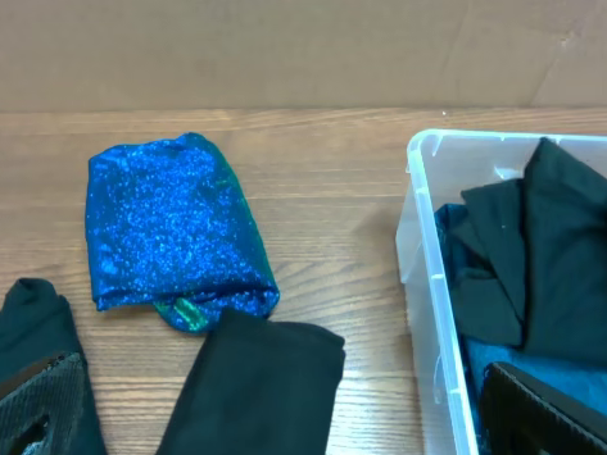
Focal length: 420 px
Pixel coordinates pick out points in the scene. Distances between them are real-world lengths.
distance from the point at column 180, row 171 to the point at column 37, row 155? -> 23.7 cm
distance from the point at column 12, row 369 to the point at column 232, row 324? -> 19.6 cm
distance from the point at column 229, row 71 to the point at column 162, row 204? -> 23.1 cm
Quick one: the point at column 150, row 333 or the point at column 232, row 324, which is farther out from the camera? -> the point at column 150, row 333
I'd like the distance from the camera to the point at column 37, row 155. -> 52.9 cm
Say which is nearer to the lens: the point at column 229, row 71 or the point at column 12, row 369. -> the point at column 12, row 369
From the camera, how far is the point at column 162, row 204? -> 41.6 cm
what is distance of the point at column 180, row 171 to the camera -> 44.3 cm
